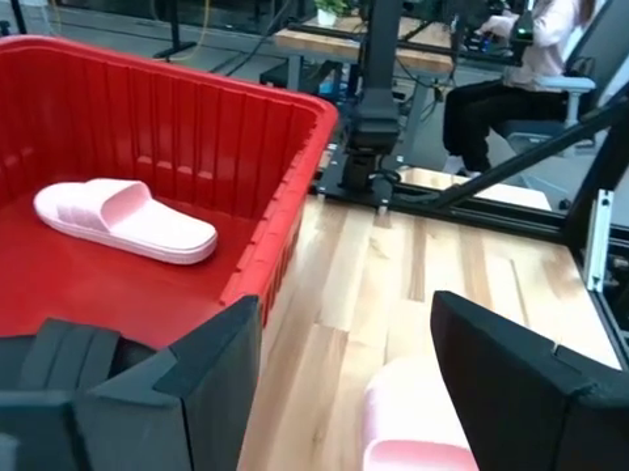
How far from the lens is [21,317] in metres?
0.447

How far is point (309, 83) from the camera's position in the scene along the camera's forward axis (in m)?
2.604

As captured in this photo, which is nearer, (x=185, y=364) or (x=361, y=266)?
(x=185, y=364)

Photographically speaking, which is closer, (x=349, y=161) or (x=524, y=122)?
(x=349, y=161)

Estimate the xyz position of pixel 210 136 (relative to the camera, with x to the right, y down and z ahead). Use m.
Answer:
(-0.146, -0.138, 0.593)

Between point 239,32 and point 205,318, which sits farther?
point 239,32

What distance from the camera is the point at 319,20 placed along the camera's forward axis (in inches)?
80.12

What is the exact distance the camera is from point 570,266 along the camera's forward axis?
2.170 feet

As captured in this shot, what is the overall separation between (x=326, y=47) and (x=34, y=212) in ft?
4.940

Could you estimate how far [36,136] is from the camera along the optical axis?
59.7 centimetres

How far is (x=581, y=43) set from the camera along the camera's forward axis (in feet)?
6.867

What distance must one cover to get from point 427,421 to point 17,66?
2.118 ft

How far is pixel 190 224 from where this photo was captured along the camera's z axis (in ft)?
1.894

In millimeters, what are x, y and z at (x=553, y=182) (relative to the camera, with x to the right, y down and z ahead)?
(1357, -301, 2403)

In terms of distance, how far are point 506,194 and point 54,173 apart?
796mm

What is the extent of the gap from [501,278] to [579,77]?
1.920 metres

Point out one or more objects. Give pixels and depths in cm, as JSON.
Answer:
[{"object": "desk", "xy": [421, 60], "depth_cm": 180.2}]

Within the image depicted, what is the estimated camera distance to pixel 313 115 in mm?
541
